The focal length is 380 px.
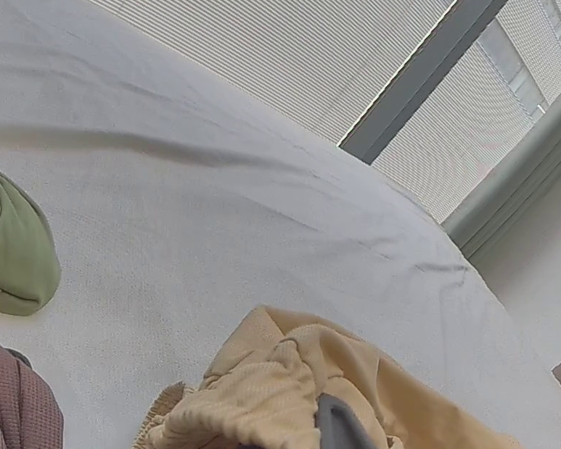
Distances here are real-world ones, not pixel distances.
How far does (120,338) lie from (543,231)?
2.182 metres

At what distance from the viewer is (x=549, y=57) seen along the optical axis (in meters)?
1.454

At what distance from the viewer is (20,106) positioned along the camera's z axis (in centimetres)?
37.3

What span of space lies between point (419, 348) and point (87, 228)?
1.618 feet

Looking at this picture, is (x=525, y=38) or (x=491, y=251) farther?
(x=491, y=251)

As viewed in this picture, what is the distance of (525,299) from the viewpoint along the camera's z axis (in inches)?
70.84

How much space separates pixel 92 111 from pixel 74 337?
33.5 cm

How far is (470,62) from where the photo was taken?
136.5 centimetres

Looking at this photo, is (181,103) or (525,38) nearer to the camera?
(181,103)

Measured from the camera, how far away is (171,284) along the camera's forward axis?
1.144 feet

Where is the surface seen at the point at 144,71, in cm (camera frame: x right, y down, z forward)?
(-27.9, -30.8, 70.5)

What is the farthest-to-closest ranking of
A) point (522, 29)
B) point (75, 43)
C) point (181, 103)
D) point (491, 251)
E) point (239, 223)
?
point (491, 251) > point (522, 29) > point (181, 103) > point (75, 43) > point (239, 223)

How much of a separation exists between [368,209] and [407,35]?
0.838 metres

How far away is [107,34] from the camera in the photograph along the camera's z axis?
0.745 m

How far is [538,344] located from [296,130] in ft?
5.564

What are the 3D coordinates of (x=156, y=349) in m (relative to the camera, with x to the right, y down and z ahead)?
(-0.099, 0.100, 0.288)

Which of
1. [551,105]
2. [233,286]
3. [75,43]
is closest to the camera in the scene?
[233,286]

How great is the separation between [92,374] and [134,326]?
58 millimetres

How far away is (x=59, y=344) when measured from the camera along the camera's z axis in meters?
0.239

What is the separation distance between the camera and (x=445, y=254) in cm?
118.1

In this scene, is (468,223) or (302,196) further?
(468,223)

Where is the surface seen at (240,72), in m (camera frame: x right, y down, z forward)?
(-0.142, -0.527, 1.247)

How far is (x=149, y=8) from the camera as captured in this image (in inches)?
39.89
